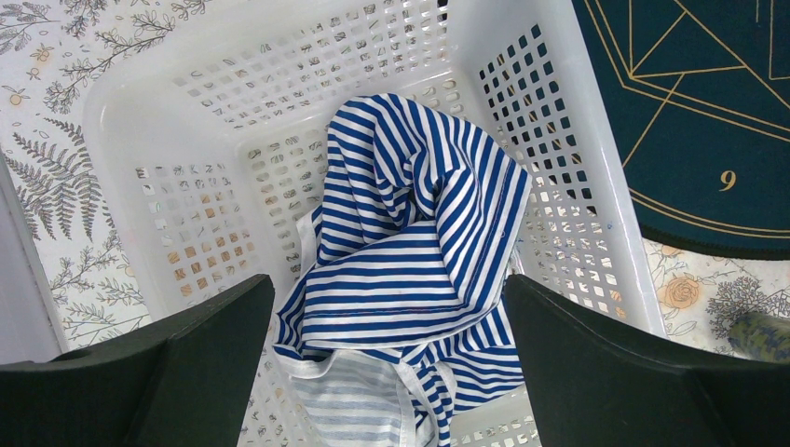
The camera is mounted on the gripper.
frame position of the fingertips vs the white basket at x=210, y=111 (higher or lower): lower
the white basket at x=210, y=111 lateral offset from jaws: 12 cm left
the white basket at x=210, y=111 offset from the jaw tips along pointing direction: 15 cm
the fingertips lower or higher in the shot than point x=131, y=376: higher
